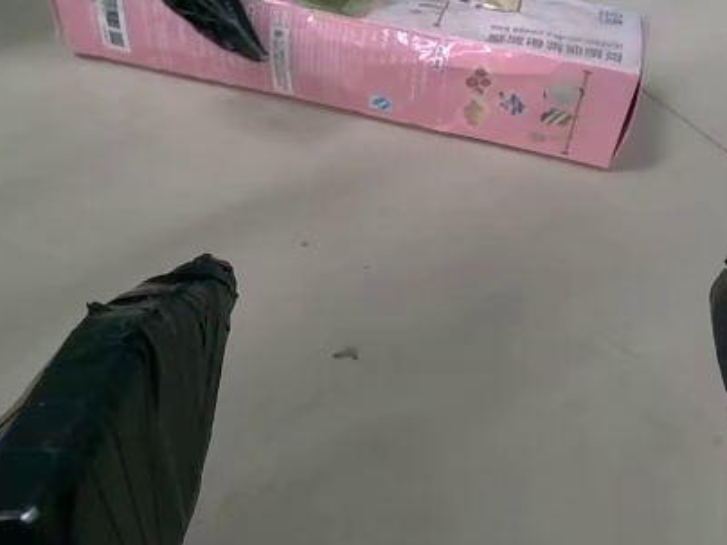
From where the camera sits, does the spot at (357, 277) lie nearer than the spot at (346, 83)? Yes.
From where the camera sits, does the spot at (171, 493) lie nearer than the spot at (148, 214)? Yes.
Please report the distance between the lens and the carton at pixel (425, 69). 11.5 inches.
Range to the spot at (405, 279)? 10.5 inches.
So how far away from us is the spot at (33, 225) in this picture? 11.1 inches.
Does the spot at (610, 321) fall at a range of less than 4 inches from the camera? No.
distance the carton at pixel (425, 69) and the spot at (610, 321) 5.0 inches.
